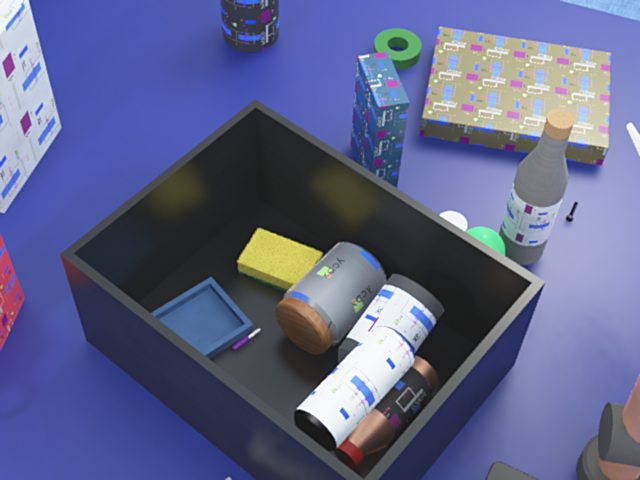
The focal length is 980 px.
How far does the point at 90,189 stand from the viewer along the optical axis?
50.41 inches

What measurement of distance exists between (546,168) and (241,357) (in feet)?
1.340

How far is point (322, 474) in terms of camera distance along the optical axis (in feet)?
2.955

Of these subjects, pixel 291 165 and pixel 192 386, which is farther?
pixel 291 165

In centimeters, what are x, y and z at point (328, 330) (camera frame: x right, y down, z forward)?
(0.9, 10.0, 108.6)

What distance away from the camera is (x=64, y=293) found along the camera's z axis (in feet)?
3.875

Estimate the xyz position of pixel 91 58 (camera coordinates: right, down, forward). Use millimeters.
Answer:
(-334, -265, 1430)

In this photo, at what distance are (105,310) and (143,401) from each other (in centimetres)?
13.3

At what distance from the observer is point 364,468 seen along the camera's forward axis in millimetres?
1053

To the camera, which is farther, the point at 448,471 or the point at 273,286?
the point at 273,286

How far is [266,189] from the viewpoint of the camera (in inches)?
49.10

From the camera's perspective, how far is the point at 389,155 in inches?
48.69

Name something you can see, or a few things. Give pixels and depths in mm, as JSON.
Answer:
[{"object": "can", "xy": [355, 387], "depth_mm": 939}, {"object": "box", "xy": [516, 93], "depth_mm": 1361}]

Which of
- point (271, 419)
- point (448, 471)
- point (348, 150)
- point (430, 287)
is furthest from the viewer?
point (348, 150)

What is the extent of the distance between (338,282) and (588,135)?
445 millimetres

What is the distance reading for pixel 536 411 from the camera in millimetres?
1104

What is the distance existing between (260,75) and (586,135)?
467mm

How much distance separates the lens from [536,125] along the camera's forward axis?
132.5 centimetres
